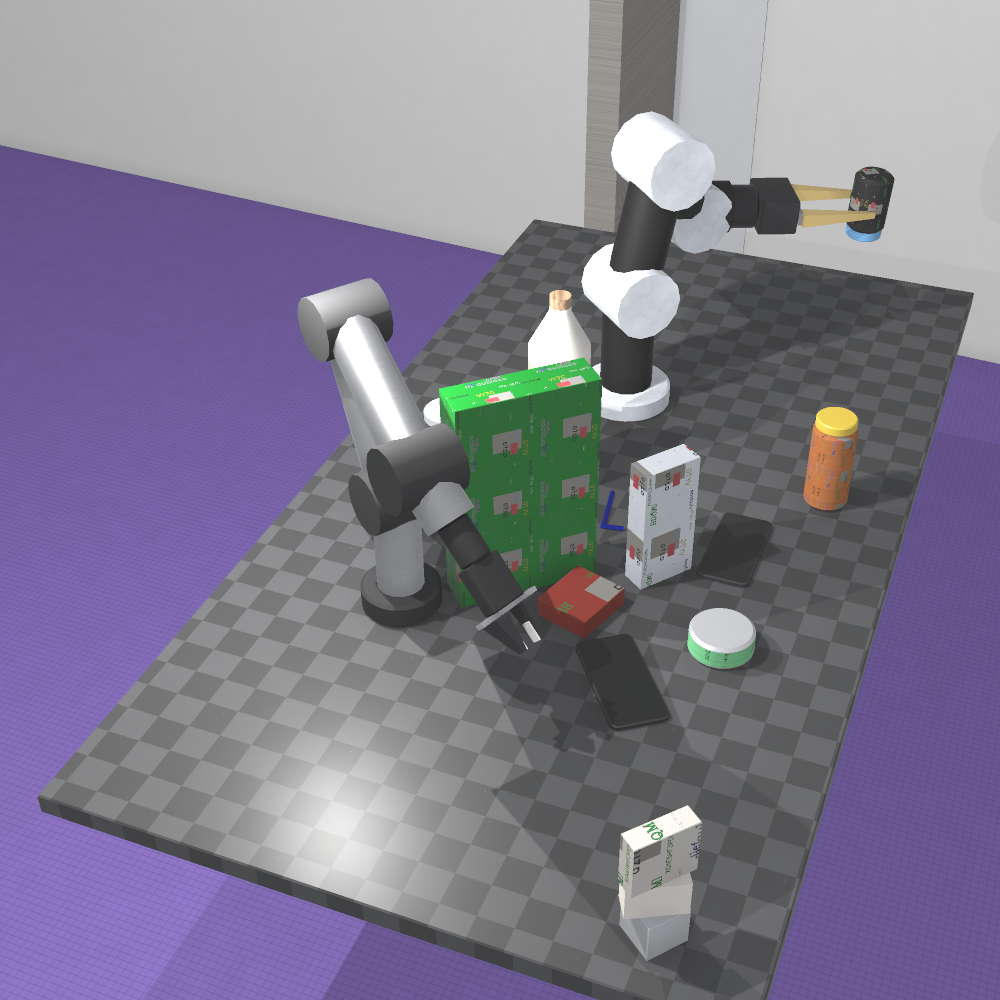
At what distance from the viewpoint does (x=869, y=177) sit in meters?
2.31

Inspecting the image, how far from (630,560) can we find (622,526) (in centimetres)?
11.4

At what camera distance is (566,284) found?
2668mm

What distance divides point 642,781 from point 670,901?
0.24 m

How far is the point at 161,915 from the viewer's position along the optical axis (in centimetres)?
260.0

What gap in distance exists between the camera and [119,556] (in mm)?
3422

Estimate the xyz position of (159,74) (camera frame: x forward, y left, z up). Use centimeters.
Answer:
(485.3, 113.3, 141.6)

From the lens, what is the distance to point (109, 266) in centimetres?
459.4

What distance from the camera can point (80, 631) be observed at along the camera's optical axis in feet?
10.54

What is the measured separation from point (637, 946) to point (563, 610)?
50.5 centimetres

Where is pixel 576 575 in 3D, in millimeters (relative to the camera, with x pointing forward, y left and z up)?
(1955, -103, -101)

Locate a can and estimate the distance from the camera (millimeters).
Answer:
(721, 638), 1842 millimeters

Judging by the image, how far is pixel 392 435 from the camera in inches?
65.12

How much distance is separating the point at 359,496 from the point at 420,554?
0.399 feet

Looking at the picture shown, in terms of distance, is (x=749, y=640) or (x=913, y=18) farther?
(x=913, y=18)

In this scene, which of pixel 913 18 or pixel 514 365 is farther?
pixel 913 18

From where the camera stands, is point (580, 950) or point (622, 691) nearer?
point (580, 950)

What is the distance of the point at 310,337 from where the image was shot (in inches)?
70.56
